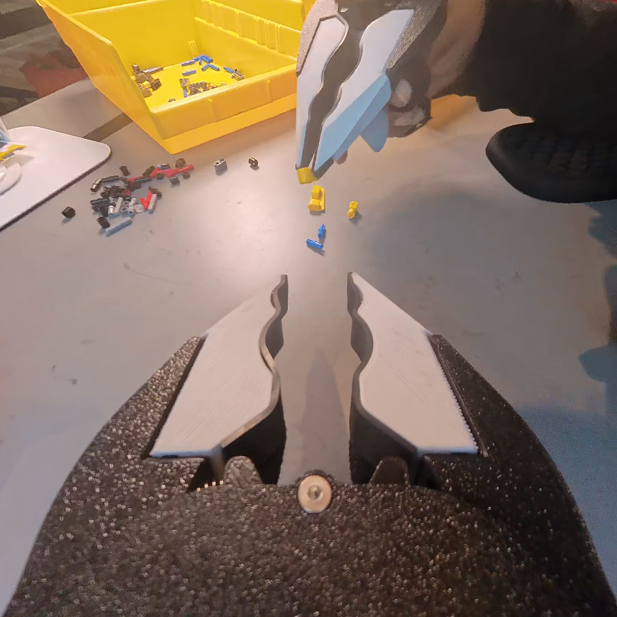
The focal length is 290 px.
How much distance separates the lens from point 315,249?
9.93 inches

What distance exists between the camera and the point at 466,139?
0.34 meters

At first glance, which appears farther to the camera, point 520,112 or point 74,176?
point 74,176

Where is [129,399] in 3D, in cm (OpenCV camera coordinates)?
(-10.9, 5.6, 18.6)

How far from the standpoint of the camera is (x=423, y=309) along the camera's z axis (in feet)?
0.69

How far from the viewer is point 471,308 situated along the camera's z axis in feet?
0.69

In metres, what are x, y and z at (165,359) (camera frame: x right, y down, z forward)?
(-0.095, 0.034, 0.202)

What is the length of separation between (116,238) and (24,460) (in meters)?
0.18

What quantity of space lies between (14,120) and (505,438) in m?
0.63

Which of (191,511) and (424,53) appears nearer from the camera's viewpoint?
(191,511)

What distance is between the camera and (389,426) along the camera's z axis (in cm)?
6.7

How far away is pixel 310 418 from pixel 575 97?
1.114 ft

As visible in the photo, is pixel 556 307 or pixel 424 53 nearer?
pixel 424 53

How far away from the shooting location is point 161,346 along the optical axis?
20.8cm

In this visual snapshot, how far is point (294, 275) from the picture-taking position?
9.36 inches

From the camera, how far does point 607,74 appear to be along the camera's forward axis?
0.22 m

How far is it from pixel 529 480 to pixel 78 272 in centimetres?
30.9
